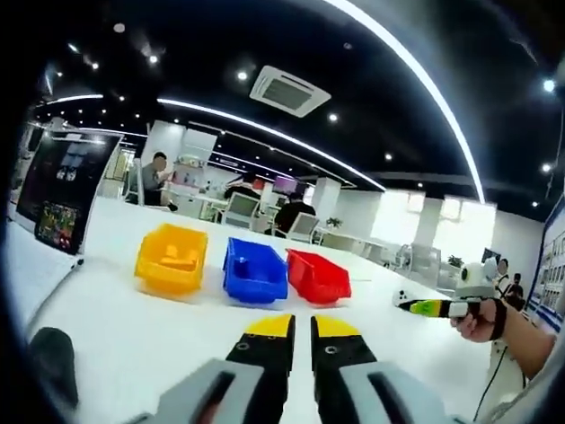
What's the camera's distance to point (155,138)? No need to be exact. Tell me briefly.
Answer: In camera coordinates, point (155,138) has a depth of 13 ft.
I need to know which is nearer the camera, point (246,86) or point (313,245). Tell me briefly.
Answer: Point (246,86) and point (313,245) differ in depth, and the closer of them is point (313,245).
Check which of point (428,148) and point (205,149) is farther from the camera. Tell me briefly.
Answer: Of the pair point (428,148) and point (205,149), the one farther out is point (205,149).
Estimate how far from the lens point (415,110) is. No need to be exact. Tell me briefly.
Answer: From the viewpoint of this photo, point (415,110) is 6 ft away.
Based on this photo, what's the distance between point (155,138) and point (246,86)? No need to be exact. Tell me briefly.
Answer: Point (155,138) and point (246,86) are 10 ft apart.
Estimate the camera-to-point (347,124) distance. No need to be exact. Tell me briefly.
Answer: The estimated depth of point (347,124) from the camera is 10 ft.
